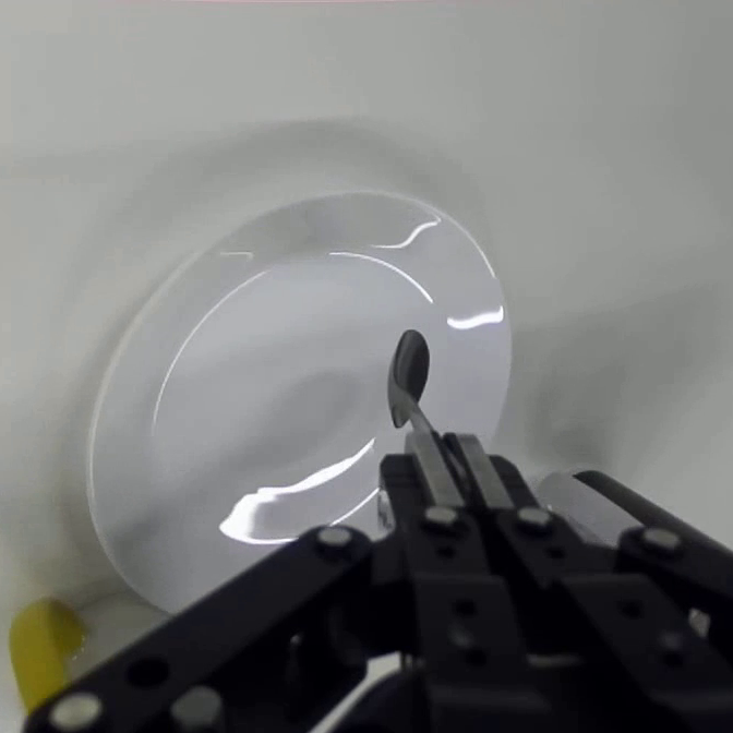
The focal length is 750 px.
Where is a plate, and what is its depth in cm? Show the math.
Pixel: (253, 381)
Edges: (88, 464), (503, 300)
Size in the image = sqrt((503 - 88)^2 + (464 - 300)^2) = 446 px
Physical size ≈ 17.9 cm
Distance = focal length * physical size / size in the image = 750 * 17.9 / 446 = 30.1 cm
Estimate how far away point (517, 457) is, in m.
0.391
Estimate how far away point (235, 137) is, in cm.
24.7
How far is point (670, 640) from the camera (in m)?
0.090
